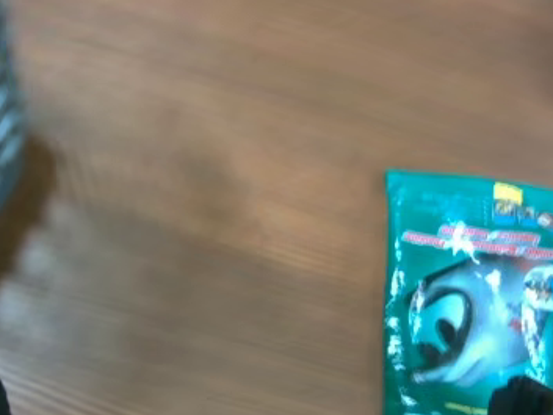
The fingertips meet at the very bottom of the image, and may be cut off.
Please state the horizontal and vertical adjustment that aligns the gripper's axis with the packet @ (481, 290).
right: 16.1 centimeters; down: 13.0 centimeters
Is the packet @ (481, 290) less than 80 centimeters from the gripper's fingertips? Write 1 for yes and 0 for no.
1
